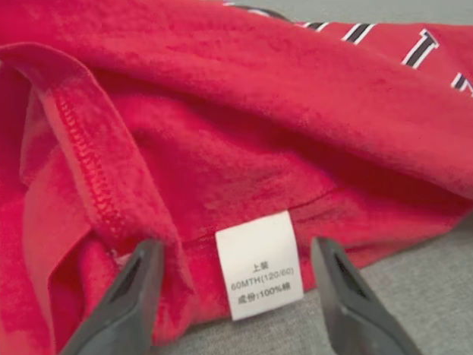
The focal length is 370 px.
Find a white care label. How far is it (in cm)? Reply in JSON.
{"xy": [259, 264], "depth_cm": 11.8}
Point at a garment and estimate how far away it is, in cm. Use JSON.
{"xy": [247, 107], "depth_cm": 11.2}
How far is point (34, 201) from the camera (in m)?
0.124
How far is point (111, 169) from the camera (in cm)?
10.7
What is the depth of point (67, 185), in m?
0.116
